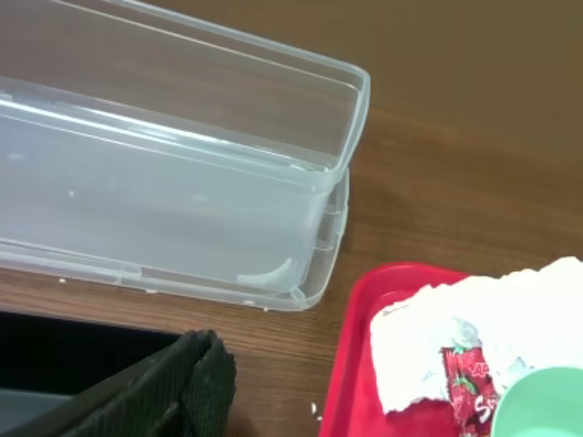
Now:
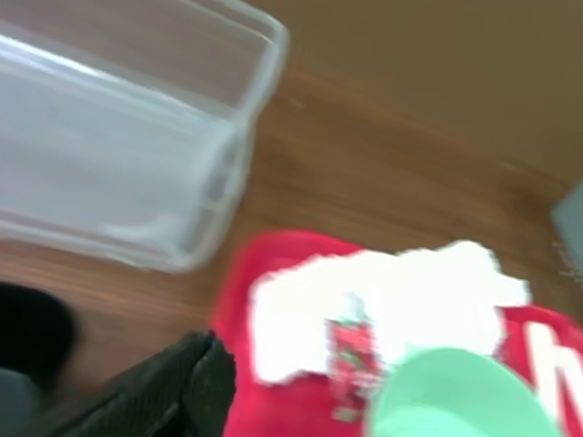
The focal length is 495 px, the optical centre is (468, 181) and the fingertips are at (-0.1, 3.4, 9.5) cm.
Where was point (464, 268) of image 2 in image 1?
[569, 285]
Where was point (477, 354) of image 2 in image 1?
out of view
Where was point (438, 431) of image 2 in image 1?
out of view
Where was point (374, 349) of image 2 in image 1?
[488, 373]
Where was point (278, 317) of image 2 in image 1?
[394, 348]
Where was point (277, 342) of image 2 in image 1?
[394, 371]
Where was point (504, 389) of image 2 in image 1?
out of view
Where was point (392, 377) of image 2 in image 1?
[502, 399]
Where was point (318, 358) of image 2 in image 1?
[437, 386]
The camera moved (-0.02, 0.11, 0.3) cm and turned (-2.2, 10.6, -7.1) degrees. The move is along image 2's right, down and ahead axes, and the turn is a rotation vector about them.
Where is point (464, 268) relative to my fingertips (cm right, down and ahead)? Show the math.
In image 1: (569, 285)
Lens distortion: small
Without the rotation = (569, 285) rotated by (2.2, -10.6, 7.1) degrees = (464, 269)
Parallax in y = 269 - 268 = 1 px, too small to triangulate
Depth ~ 32.4 cm
Right of the camera = (x - centre x) * depth / focal length = (464 - 468) * 32.4 / 495 = -0.3 cm
Down from the camera = (y - centre y) * depth / focal length = (268 - 181) * 32.4 / 495 = 5.7 cm
From the fingertips = (right, down, depth) - fingertips = (-0.3, 5.7, 32.4) - (-0.1, 3.4, 9.5) = (-0.2, 2.3, 22.9) cm
Would closing now pinch that exact spot? no
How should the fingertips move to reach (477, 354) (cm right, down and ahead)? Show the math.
In image 1: out of view, so can't triangulate
Depth ~ 28.6 cm
Right of the camera = (x - centre x) * depth / focal length = (477 - 468) * 28.6 / 495 = 0.5 cm
Down from the camera = (y - centre y) * depth / focal length = (354 - 181) * 28.6 / 495 = 10.0 cm
From the fingertips = (right, down, depth) - fingertips = (0.5, 10.0, 28.6) - (-0.1, 3.4, 9.5) = (0.6, 6.6, 19.1) cm
Would closing now pinch that exact spot? no
